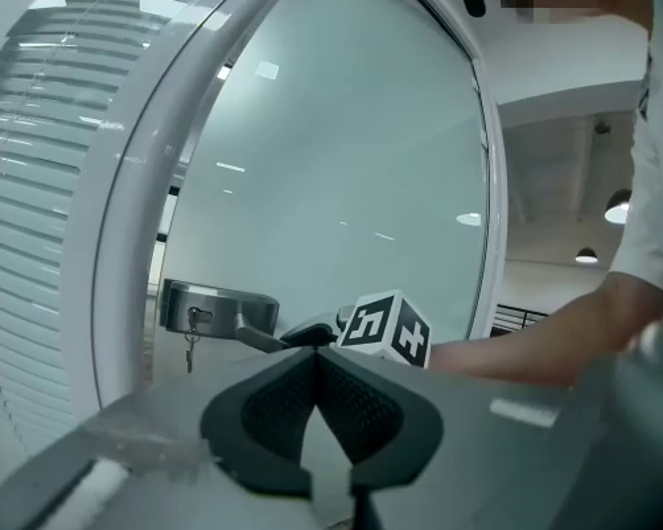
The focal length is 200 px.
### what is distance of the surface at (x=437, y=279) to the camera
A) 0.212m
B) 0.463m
B)

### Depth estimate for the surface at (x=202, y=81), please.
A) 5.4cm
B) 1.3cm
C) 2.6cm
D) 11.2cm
D)

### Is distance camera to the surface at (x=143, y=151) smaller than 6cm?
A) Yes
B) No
B)

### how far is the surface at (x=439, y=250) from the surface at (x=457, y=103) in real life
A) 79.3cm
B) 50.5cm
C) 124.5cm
B)

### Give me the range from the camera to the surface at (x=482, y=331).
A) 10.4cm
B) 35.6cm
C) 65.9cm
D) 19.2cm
C)

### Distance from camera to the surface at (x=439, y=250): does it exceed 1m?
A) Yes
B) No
B)

